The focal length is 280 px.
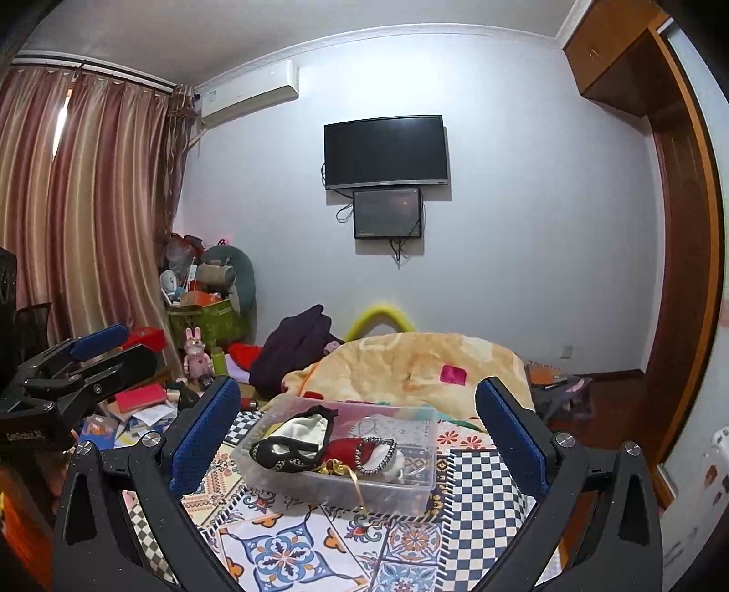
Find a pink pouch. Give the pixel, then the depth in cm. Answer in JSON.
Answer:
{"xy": [452, 374], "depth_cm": 83.9}

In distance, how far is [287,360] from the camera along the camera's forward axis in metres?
1.005

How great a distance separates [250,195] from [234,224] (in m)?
0.254

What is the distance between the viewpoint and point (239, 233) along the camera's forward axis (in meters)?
1.908

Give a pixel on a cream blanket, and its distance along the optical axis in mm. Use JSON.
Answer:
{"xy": [410, 360], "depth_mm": 916}

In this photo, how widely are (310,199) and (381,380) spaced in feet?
4.283

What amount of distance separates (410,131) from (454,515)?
1.712m

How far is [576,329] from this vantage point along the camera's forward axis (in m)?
1.458

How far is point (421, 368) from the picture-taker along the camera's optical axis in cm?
87.4

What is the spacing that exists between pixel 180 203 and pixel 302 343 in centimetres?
190.6

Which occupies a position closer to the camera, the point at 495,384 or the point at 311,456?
the point at 495,384

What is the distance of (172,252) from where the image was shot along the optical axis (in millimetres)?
1827

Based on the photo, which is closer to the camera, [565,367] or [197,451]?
[197,451]

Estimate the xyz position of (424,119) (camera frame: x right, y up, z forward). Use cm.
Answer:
(39.8, 107.2, 136.4)

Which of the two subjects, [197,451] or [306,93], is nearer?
[197,451]

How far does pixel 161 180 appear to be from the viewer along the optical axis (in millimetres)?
1687

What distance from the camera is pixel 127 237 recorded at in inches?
54.92

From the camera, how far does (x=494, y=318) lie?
1603mm

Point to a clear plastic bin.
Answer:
(410, 494)

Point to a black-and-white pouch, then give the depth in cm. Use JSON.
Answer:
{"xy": [296, 437], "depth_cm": 34.0}

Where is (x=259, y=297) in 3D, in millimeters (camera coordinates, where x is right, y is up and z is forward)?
(-711, 36, 1977)

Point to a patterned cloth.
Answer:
(283, 547)
